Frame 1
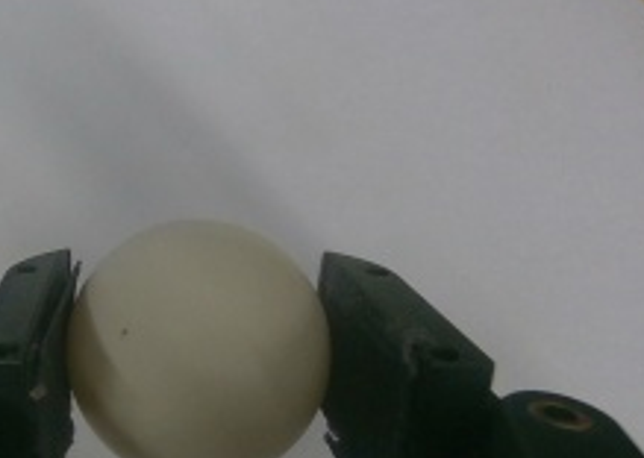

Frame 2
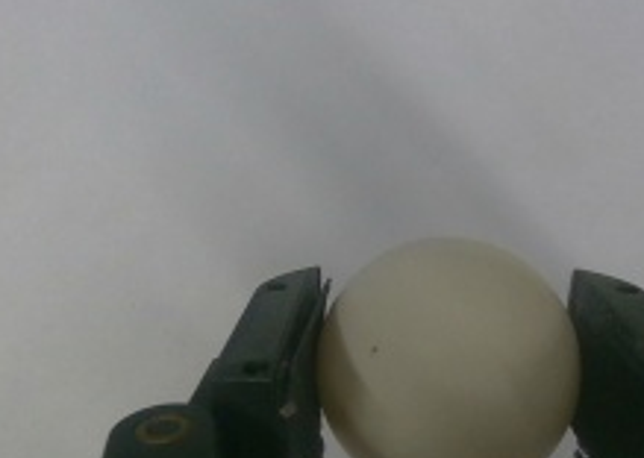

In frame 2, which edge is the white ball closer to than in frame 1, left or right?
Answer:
right
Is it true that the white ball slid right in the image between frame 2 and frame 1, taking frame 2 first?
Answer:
no
